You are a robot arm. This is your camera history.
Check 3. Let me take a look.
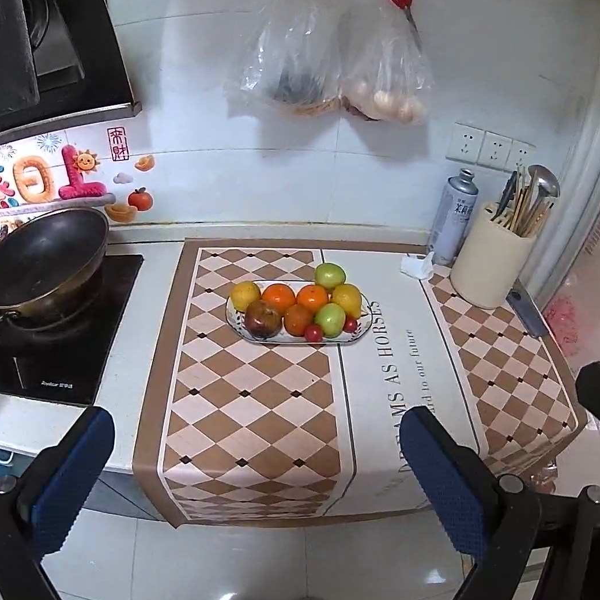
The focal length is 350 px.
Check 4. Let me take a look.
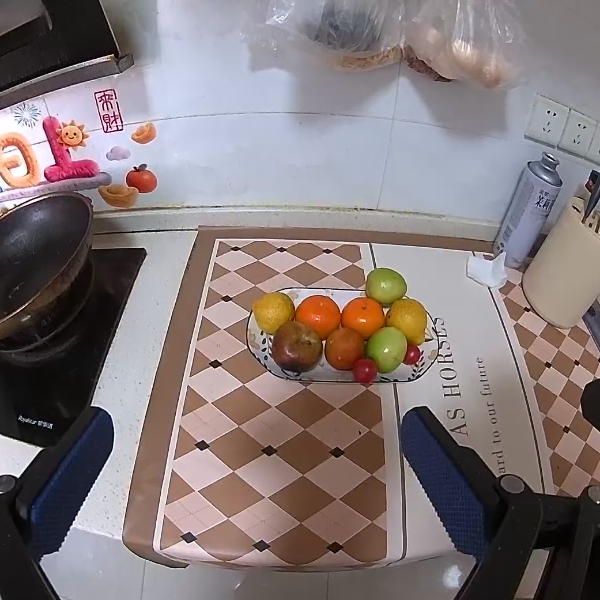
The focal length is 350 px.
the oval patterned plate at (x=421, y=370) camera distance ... 43 centimeters
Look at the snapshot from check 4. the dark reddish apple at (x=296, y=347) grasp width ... 6 centimeters
